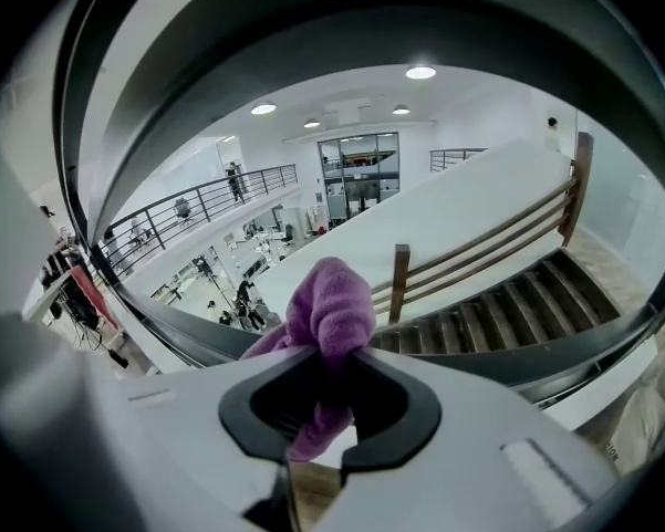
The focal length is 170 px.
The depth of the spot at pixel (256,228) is 908 centimeters.
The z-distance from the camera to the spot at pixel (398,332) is 201 centimeters.
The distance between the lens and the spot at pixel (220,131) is 300 centimeters.
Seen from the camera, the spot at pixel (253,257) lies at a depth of 490 centimeters.
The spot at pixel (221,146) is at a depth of 438 centimeters.
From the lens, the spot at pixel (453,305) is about 165 centimeters away.
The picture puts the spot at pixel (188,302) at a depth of 521 centimeters.
